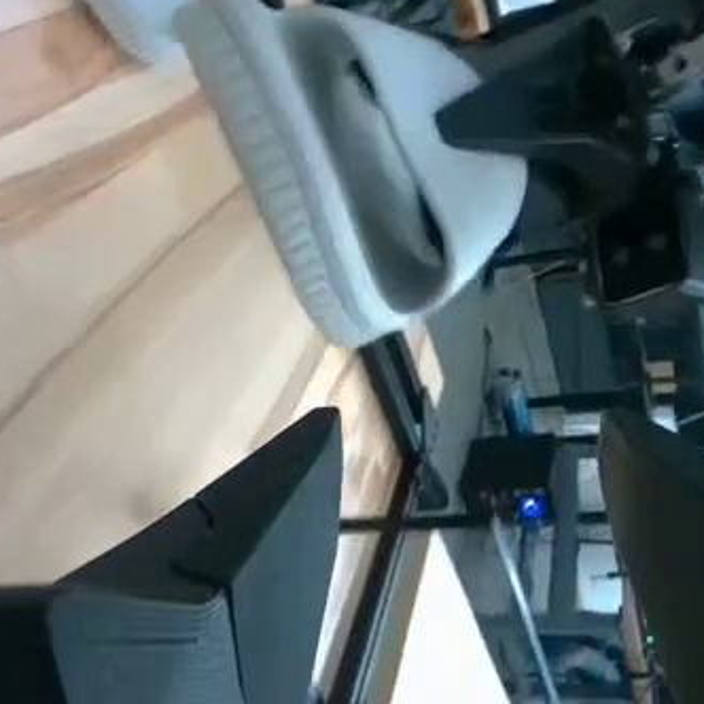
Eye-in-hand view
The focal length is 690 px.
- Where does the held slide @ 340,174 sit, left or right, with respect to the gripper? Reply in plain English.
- Compared with the jaws, the held slide @ 340,174 is off to the left.
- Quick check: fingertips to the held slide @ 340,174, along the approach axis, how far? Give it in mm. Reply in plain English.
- Depth-wise, along the approach, the held slide @ 340,174 lies in front of the fingers by 86 mm.
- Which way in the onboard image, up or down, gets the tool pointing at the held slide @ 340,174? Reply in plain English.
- As shown by the wrist cam, the gripper reaches the held slide @ 340,174 in aim by moving up.
